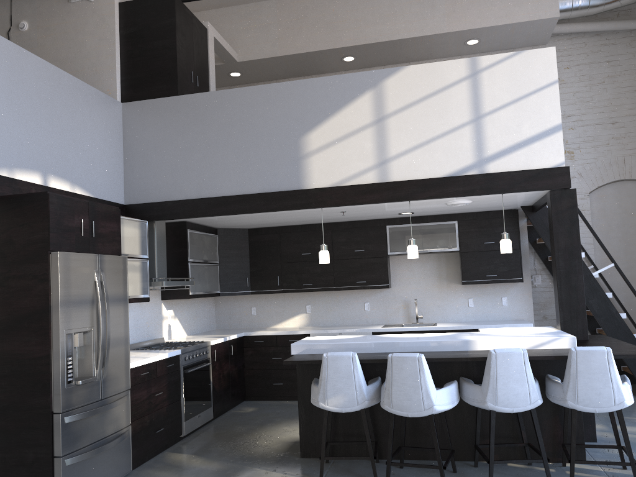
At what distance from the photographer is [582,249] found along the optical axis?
286 inches

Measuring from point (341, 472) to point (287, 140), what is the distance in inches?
122

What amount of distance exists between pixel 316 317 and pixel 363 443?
10.8 ft

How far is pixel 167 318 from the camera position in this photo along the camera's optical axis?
6.60m

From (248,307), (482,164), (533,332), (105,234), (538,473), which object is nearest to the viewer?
(538,473)

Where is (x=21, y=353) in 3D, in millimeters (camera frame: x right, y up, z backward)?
(-2028, -730, -3767)

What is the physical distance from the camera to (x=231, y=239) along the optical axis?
7.46 metres

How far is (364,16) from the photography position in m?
7.32

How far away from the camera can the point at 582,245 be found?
7343 mm

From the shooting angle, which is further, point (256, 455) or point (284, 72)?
point (284, 72)

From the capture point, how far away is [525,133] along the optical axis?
16.3 ft

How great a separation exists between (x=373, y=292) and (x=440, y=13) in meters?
3.75

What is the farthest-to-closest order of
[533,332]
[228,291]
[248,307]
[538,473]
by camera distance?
[248,307] > [228,291] > [533,332] > [538,473]

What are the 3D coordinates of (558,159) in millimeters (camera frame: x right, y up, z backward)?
(2144, 776, -4906)

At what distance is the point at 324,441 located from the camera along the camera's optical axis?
4.11 m

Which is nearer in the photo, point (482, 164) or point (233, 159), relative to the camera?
point (482, 164)

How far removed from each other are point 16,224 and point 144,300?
5.85 feet

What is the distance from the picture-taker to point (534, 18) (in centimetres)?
685

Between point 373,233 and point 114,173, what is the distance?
3277mm

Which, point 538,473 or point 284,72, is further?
point 284,72

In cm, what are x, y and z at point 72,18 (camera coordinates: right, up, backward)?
(-270, 251, -605)

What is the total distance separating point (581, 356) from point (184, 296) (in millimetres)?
4274

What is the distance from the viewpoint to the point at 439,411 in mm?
3834
